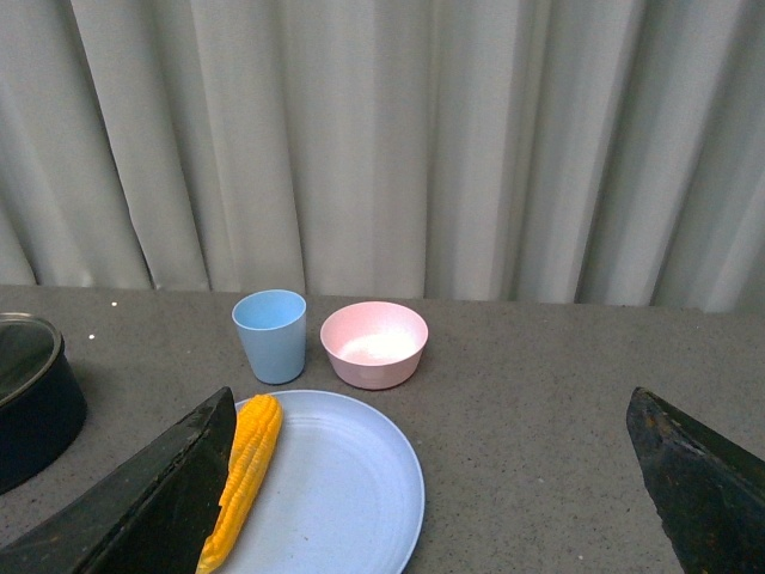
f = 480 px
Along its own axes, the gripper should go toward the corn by 12.0 cm left and 24.0 cm down.
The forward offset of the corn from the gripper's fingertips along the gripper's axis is 23.4 cm.
